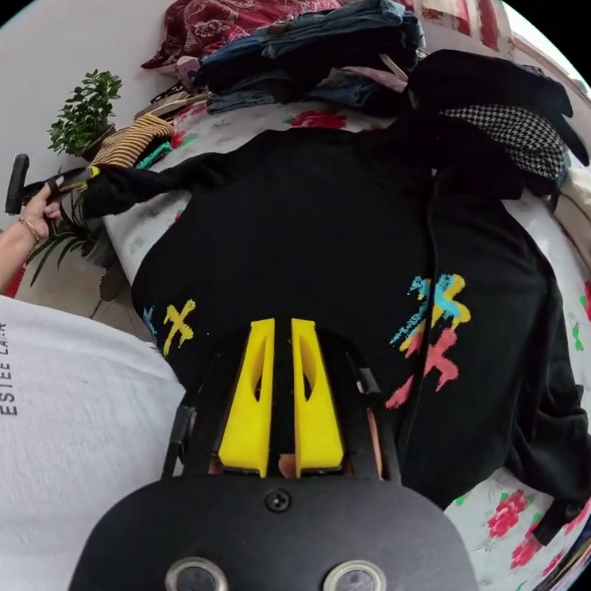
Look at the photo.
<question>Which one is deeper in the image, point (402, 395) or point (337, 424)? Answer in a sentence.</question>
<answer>Point (402, 395) is further away.</answer>
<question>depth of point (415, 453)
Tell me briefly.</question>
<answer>Maybe 7.7 inches.</answer>
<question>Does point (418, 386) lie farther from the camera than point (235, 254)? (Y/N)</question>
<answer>N</answer>
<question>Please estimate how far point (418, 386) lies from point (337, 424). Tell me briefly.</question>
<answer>Around 8.5 inches.</answer>
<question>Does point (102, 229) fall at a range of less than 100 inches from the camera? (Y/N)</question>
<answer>Y</answer>
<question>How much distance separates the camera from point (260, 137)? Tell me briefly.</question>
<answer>Estimated at 17.4 inches.</answer>
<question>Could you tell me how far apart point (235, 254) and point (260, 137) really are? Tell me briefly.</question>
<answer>Just about 12.4 inches.</answer>
